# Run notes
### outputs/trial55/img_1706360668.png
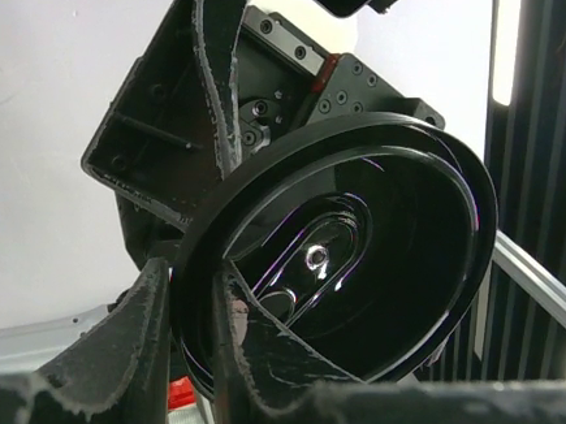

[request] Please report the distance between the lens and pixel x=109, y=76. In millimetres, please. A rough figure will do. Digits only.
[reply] 717
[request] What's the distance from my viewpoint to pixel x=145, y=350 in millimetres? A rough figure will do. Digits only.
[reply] 83
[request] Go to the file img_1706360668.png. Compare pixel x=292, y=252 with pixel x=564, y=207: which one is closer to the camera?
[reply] pixel x=292, y=252
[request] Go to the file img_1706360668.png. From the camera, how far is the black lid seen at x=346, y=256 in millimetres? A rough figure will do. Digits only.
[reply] 164
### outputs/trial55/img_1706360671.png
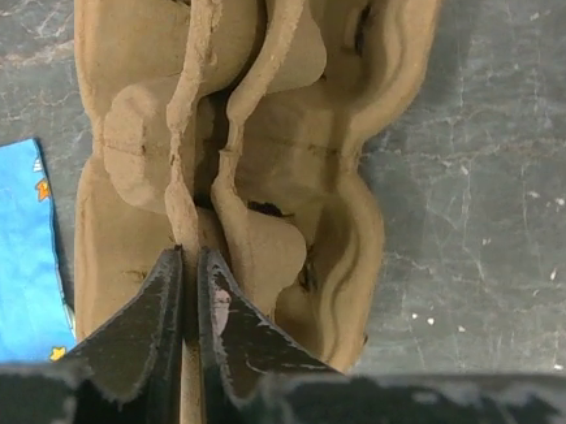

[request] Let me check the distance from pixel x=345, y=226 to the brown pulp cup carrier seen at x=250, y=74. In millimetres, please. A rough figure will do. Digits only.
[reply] 94
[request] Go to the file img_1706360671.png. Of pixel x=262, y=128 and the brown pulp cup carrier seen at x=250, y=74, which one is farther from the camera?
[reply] pixel x=262, y=128
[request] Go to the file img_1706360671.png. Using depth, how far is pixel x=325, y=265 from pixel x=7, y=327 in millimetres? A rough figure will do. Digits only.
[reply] 219
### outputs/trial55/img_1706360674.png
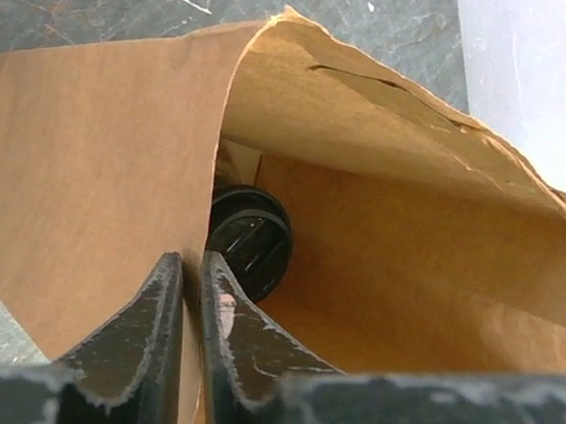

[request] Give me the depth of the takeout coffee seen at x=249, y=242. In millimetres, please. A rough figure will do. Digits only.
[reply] 393
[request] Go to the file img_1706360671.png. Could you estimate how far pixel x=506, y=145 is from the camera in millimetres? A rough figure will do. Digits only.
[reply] 268
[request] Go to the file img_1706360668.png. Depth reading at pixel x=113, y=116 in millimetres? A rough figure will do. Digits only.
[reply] 199
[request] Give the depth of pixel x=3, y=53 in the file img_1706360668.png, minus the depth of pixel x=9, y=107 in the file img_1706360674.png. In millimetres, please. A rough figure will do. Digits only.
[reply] 357
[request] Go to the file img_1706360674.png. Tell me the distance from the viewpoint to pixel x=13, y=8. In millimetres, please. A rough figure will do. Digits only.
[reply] 361
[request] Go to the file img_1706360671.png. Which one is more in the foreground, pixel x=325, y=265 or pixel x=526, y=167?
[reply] pixel x=325, y=265
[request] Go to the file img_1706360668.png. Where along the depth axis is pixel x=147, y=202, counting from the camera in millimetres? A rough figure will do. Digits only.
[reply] 187
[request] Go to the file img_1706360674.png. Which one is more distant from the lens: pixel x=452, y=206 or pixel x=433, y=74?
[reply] pixel x=433, y=74
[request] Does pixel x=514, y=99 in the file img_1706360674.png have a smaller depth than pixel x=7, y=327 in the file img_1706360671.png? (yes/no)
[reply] no
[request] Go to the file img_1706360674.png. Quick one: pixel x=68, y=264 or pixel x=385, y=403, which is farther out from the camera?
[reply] pixel x=68, y=264
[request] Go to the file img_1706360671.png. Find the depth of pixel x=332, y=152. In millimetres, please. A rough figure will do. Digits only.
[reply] 231
